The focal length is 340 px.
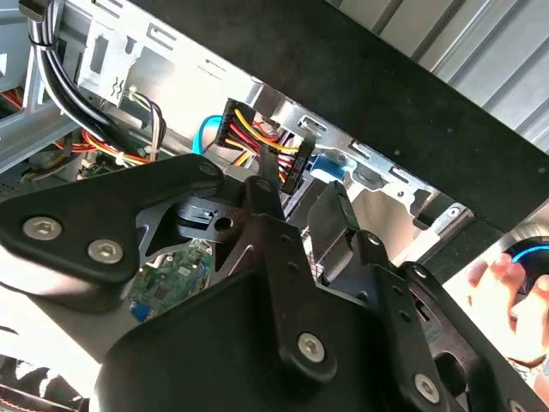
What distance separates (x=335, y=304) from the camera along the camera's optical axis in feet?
0.284

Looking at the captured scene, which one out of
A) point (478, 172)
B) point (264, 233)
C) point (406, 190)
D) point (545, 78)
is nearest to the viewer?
point (264, 233)

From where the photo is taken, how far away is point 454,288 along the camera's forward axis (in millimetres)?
415

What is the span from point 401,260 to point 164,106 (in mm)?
260

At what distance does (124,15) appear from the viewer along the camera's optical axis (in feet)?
0.425

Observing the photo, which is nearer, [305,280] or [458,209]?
[305,280]

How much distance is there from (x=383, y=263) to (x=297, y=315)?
0.174 feet

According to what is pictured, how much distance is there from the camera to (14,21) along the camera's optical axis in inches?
9.27

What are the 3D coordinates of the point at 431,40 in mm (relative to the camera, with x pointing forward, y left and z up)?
(277, -130, 134)

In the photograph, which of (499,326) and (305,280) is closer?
(305,280)

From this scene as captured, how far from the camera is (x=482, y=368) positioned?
85mm

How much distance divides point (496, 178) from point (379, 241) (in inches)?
2.69

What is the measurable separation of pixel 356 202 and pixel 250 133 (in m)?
0.182

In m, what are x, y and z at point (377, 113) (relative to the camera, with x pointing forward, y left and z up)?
(0.137, -0.042, 0.036)

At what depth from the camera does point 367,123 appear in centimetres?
13.9

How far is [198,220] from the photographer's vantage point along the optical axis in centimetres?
11.2

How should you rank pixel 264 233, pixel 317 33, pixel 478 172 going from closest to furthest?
pixel 264 233
pixel 317 33
pixel 478 172

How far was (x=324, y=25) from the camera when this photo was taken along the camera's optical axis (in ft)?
0.399

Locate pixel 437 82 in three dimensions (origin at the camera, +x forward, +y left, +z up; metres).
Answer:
(0.129, -0.063, 0.046)

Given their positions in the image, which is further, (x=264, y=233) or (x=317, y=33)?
(x=317, y=33)

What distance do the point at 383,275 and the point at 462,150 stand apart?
0.258 feet

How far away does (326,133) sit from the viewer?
0.148 m

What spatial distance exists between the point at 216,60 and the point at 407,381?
0.411 feet
